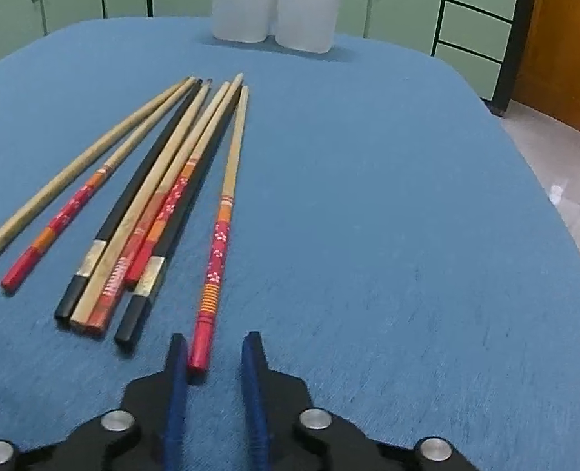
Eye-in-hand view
The range from the camera to the point at (424,173) is 240 millimeters.
Between the point at (115,220) and the point at (246,352), the one lying at greater depth is the point at (115,220).
From the lens, the point at (302,29) is about 403 millimeters away.
